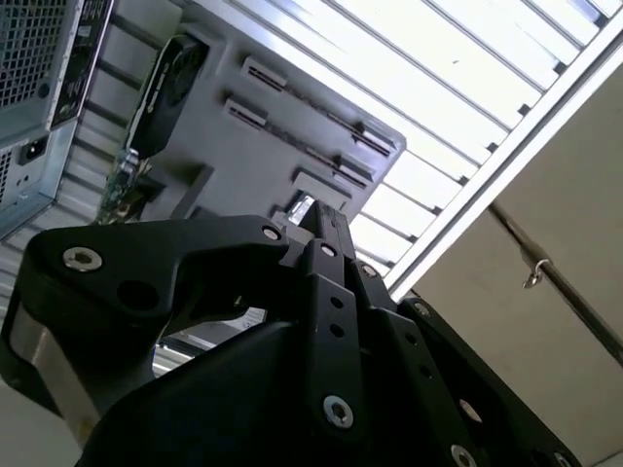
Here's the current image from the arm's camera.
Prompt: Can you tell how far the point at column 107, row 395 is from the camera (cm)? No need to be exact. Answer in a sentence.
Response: Its depth is about 6cm.

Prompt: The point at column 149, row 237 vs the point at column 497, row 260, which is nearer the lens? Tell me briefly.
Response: Looks like the point at column 149, row 237.

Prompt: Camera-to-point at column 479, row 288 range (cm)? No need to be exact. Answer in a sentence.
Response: It's roughly 145cm from the lens.

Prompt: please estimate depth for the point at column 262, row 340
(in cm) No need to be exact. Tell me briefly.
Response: Somewhere near 8cm.

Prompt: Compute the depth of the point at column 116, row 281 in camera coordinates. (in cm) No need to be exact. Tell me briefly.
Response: Depth: 7cm.

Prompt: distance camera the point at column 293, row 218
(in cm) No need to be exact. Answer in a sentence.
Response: Its depth is about 38cm.

